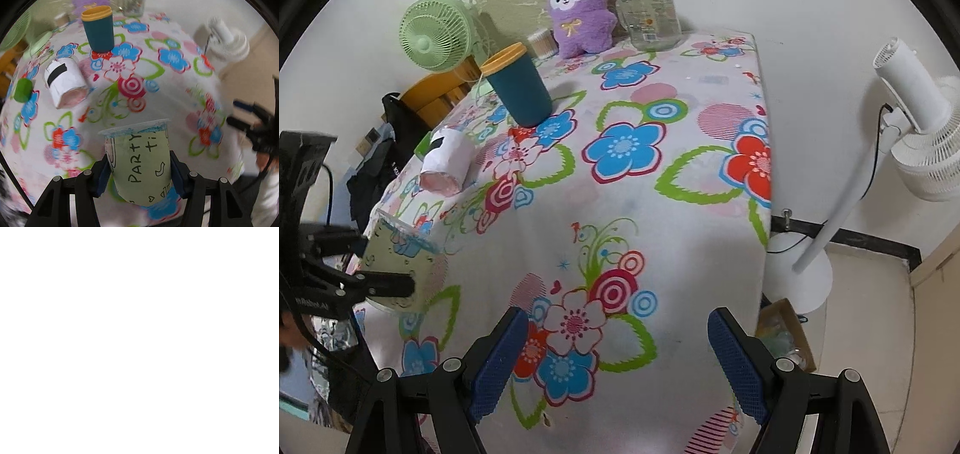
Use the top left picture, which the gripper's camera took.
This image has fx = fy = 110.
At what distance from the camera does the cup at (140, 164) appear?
Approximately 3.0 in.
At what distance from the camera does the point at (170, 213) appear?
Approximately 5.0 in.
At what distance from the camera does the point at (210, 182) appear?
Approximately 2.4 in.
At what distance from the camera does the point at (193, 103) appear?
Approximately 7.7 in.
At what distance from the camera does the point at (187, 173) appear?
Approximately 2.9 in.
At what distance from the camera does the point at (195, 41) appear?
Approximately 23.9 in.
